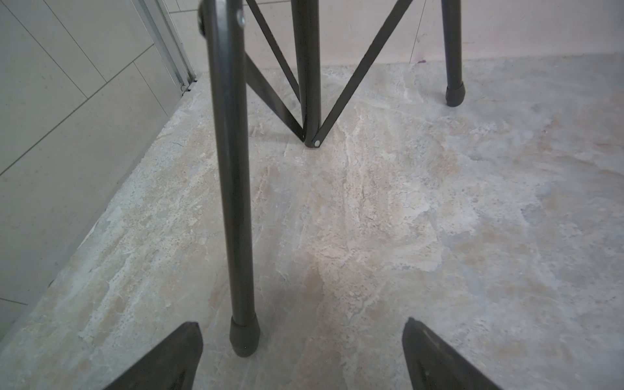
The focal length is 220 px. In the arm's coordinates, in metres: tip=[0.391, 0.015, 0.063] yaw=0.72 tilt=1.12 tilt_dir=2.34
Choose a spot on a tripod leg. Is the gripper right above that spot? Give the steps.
Tripod leg: pixel (234, 219)
Going straight down, the gripper lands at: (311, 344)
Offset right in the picture ≈ -0.029 m
Offset up in the picture ≈ 0.036 m
Picture right, in the arm's axes = (cos(yaw), sin(yaw)) = (cos(0.72), sin(0.72)) = (0.752, 0.659)
Picture up, in the arm's axes = (-sin(yaw), cos(yaw)) = (-0.659, 0.752)
Move = offset right · picture right + offset up · picture up = -0.029 · (0.752, 0.659) + 0.036 · (-0.659, 0.752) = (-0.046, 0.008) m
New position = tip + move = (0.391, 0.015) + (-0.046, 0.008) = (0.345, 0.023) m
Distance to move = √((-0.046)² + 0.008²) = 0.047 m
Lined up (within 0.02 m)? 0.047 ≥ 0.02, so no
